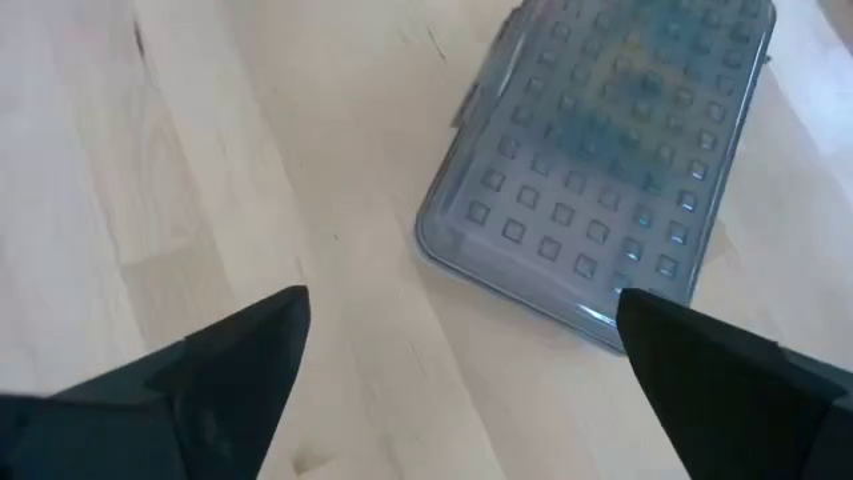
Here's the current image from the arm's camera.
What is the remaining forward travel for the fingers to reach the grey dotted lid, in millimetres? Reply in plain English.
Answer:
Only counting the approach direction, the grey dotted lid is forward of the fingertip plane by 122 millimeters.
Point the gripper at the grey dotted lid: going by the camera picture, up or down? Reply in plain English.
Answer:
Judging by the wrist camera, the tool tip reaches alignment with the grey dotted lid by moving up.
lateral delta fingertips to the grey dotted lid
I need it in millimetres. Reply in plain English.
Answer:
Laterally, the grey dotted lid lies away from the gripper tips by 100 millimeters right.
